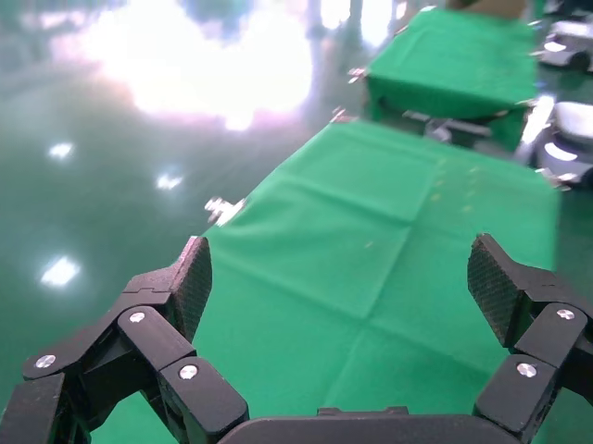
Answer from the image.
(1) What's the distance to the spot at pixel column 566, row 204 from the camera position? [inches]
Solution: 73.4 inches
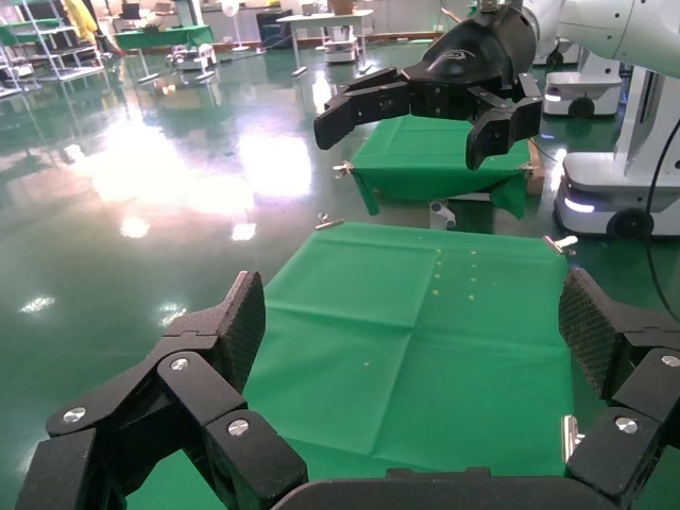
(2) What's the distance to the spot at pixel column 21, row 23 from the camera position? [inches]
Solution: 238.3 inches
